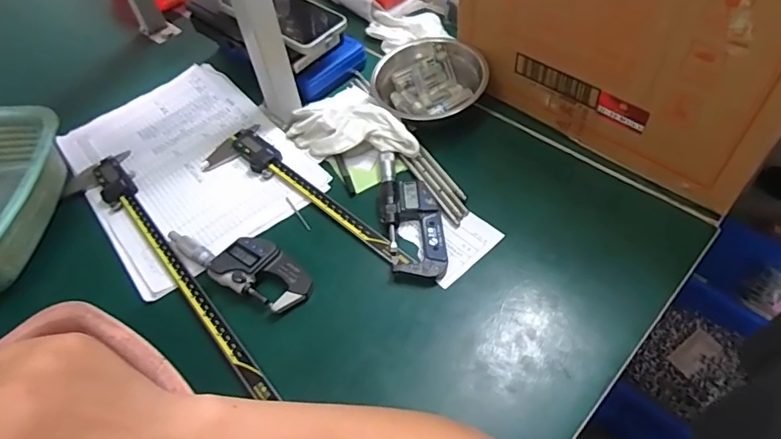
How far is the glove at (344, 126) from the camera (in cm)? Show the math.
Opposite edges: (286, 135), (411, 134)
Physical size ~ 13.8 cm
Size in the image = sqrt((411 - 286)**2 + (135 - 134)**2) = 125 px
Focal length ~ 500 px
Distance = focal length * physical size / size in the image = 500 * 13.8 / 125 = 55.2 cm
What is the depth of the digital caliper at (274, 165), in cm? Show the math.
Opposite edges: (208, 156), (414, 260)
Physical size ~ 23.7 cm
Size in the image = sqrt((414 - 208)**2 + (260 - 156)**2) = 231 px
Distance = focal length * physical size / size in the image = 500 * 23.7 / 231 = 51.3 cm
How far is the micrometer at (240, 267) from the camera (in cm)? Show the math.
Opposite edges: (173, 231), (306, 299)
Physical size ~ 14.2 cm
Size in the image = sqrt((306 - 173)**2 + (299 - 231)**2) = 149 px
Distance = focal length * physical size / size in the image = 500 * 14.2 / 149 = 47.7 cm
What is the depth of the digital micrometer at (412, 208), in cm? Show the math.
Opposite edges: (394, 154), (413, 275)
Physical size ~ 12.2 cm
Size in the image = sqrt((413 - 394)**2 + (275 - 154)**2) = 122 px
Distance = focal length * physical size / size in the image = 500 * 12.2 / 122 = 50.0 cm
